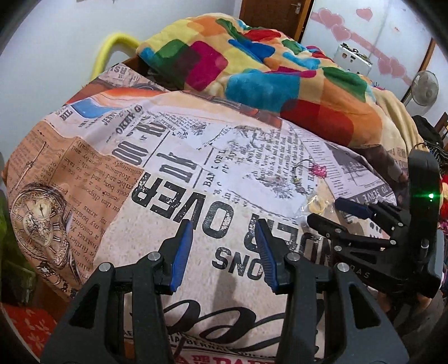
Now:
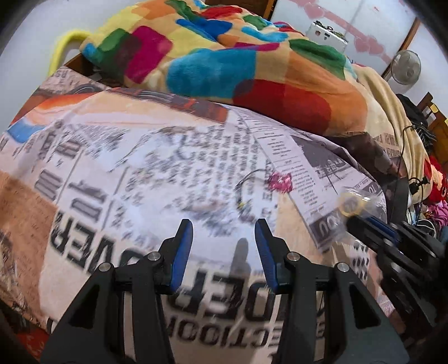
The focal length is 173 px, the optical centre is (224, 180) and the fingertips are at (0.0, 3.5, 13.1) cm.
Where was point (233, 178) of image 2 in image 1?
[289, 164]
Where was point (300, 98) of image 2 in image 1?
[331, 116]
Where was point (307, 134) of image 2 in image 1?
[334, 145]
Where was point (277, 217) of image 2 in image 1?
[317, 192]
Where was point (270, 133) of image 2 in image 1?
[310, 139]
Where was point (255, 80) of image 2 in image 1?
[298, 100]
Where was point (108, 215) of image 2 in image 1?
[199, 178]
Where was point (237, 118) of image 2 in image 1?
[288, 126]
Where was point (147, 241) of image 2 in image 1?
[233, 196]
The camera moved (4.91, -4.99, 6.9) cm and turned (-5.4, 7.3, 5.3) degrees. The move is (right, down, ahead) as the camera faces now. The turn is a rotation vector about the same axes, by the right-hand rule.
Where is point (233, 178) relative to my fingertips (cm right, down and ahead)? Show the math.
Match in image 1: (289, 164)
Lens distortion: small
Without the rotation = (289, 164) rotated by (5.4, -7.3, -5.3) degrees = (263, 143)
Shift in y = 143 - 178 = -35 px
Pixels from centre = 143 - 180 = -37 px
Depth = (focal length · move down - pixels from centre · move ahead) / shift = (173 · (-4.99) - (-37) · 6.9) / (-35) = (-863.27 - (-255.3)) / (-35) = -607.97 / (-35) = 17.4 cm
Right of the camera = (x - centre x) · depth / focal length = (233 - 224) · 17.4 / 173 = 0.9 cm
Down from the camera = (y - centre y) · depth / focal length = (178 - 180) · 17.4 / 173 = -0.2 cm
Offset = (right, down, depth) - fingertips = (0.9, -0.2, 17.4) - (0.0, 3.5, 13.1) = (0.9, -3.7, 4.3) cm
Between the fingers? no
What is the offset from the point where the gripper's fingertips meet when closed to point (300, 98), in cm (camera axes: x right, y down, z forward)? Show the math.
Match in image 1: (331, 116)
Lens distortion: too large to triangulate
Estimated depth ≈ 24.7 cm
Right of the camera ≈ 12.9 cm
Down from the camera ≈ -13.8 cm
Offset = (right, down, depth) - fingertips = (12.9, -13.8, 24.7) - (0.0, 3.5, 13.1) = (12.9, -17.3, 11.6) cm
Between the fingers? no
